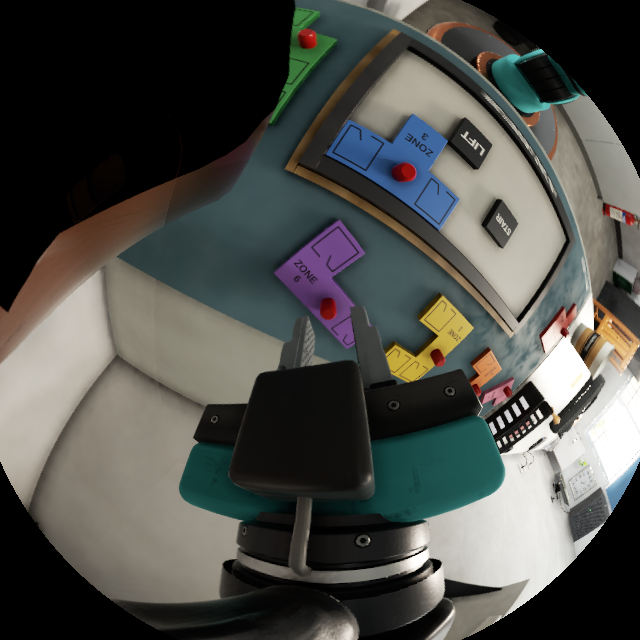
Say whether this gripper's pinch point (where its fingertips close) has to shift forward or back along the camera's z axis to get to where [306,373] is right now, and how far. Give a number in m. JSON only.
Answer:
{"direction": "back", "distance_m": 0.102}

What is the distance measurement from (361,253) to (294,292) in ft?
0.220

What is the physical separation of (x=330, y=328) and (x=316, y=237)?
0.288 feet

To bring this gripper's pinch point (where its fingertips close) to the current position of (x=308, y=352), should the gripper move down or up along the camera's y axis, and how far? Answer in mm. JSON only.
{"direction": "down", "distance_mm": 19}

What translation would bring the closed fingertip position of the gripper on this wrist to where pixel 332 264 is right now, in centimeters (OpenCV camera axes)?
(0.2, -4.7, 1.1)

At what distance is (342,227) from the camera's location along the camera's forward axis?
15.3 cm

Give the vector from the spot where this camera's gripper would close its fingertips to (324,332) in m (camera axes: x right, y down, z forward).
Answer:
(-0.004, 0.011, 0.058)

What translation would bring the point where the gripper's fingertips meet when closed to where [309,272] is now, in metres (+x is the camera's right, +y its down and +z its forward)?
(-0.018, -0.041, 0.015)

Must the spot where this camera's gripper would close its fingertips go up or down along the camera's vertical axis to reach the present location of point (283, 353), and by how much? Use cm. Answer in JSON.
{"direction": "down", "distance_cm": 1.8}

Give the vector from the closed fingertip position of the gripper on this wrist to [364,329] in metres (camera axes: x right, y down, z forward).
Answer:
(0.018, 0.004, -0.036)

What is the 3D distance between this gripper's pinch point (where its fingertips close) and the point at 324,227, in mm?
77

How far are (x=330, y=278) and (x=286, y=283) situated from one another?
3.8 cm

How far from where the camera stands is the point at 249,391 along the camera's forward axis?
296 millimetres

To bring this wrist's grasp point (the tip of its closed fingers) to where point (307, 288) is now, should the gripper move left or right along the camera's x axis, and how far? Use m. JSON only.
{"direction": "left", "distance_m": 0.020}

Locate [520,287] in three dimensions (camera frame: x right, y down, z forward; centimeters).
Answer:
(23.9, -3.9, 16.9)

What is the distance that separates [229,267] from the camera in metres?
0.181

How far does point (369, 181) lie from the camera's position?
5.01 inches

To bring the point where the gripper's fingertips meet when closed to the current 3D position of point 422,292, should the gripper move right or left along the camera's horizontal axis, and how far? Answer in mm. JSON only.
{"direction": "right", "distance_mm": 91}

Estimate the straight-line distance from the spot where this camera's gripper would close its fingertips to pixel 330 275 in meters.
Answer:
0.042

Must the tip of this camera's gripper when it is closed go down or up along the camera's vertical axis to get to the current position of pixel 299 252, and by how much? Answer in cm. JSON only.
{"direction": "up", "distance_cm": 5.6}
